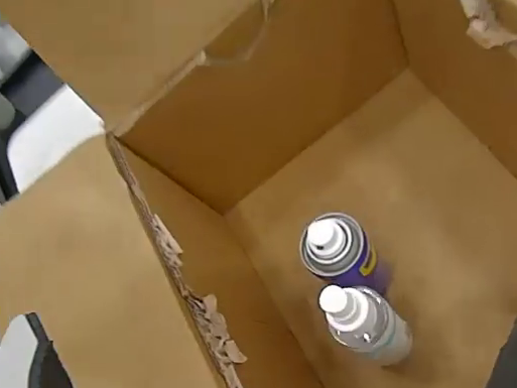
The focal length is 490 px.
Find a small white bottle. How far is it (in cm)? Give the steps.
Position in the image: (362, 319)
Opposite edges: (352, 349), (379, 294)
Span in the image = sqrt((379 - 352)^2 + (349 - 294)^2) = 61 px
Real span: about 3.9 cm
Distance = focal length * real span / span in the image = 490 * 3.9 / 61 = 31.3 cm
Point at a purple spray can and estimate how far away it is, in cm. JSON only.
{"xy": [340, 253], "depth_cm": 31.2}
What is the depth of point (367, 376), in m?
0.376
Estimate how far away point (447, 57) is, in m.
0.342
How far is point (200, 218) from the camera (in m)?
0.411
